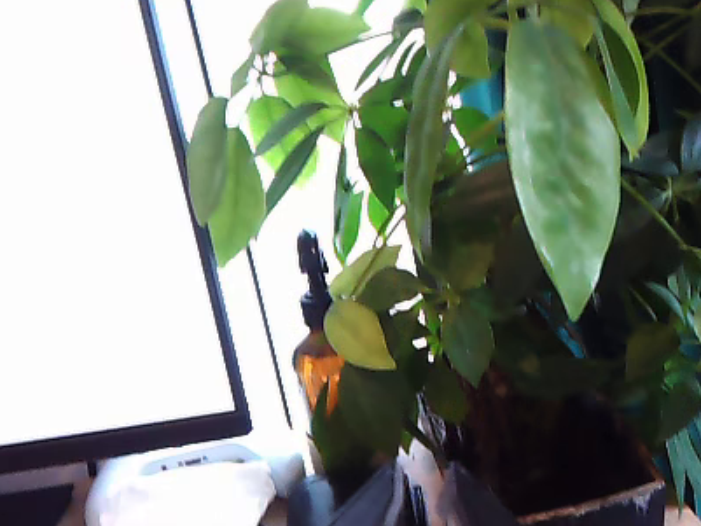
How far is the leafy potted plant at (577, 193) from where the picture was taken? ~0.219 m
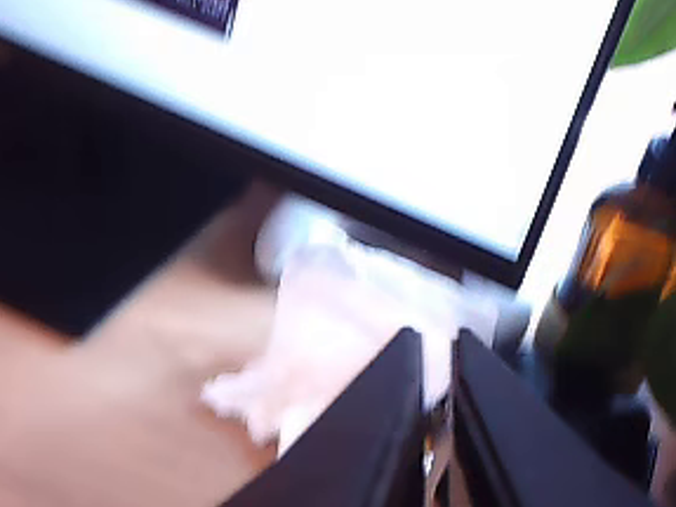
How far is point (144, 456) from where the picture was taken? ~0.498 m
